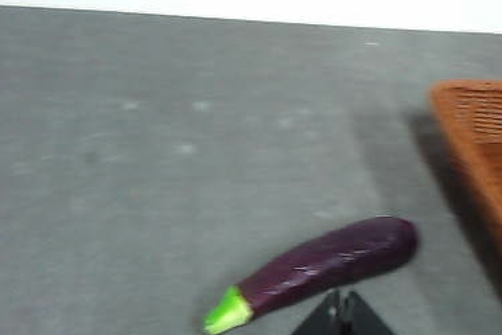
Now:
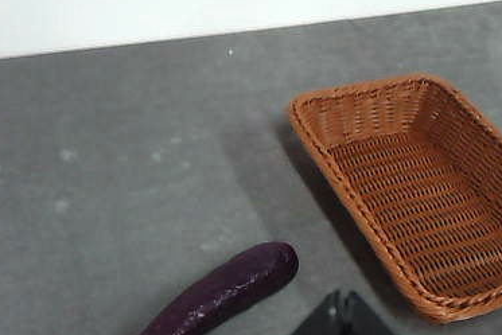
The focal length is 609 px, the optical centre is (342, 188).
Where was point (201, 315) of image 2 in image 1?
[310, 273]
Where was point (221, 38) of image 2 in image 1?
[363, 30]
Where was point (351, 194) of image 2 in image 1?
[490, 181]
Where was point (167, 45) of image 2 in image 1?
[309, 28]
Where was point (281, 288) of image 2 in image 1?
[395, 269]
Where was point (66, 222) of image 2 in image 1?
[188, 165]
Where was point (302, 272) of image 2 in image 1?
[419, 258]
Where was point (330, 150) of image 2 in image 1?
[463, 147]
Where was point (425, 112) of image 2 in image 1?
out of view
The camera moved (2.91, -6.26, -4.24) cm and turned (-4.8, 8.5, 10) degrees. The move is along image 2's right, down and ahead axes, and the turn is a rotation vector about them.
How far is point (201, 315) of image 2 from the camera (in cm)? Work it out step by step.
In image 1: (310, 273)
Lens distortion: small
Without the rotation = (310, 273) rotated by (4.8, -8.5, -10) degrees = (230, 235)
Disparity in y = 235 - 315 = -80 px
Pixels from centre = 235 - 188 = 47 px
Depth = (focal length * move down - pixels from centre * move ahead) / disparity = (609 * (-6.26) - 47 * (-4.24)) / (-80) = (-3812.34 - (-199.28)) / (-80) = -3613.06 / (-80) = 45.2 cm
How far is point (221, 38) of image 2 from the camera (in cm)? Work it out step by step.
In image 1: (363, 30)
Lens distortion: small
Without the rotation = (363, 30) rotated by (4.8, -8.5, -10) degrees = (239, -21)
Disparity in y = -21 - 38 = -59 px
Pixels from centre = -21 - 188 = -209 px
Depth = (focal length * move down - pixels from centre * move ahead) / disparity = (609 * (-6.26) - (-209) * (-4.24)) / (-59) = (-3812.34 - 886.16) / (-59) = -4698.5 / (-59) = 79.6 cm
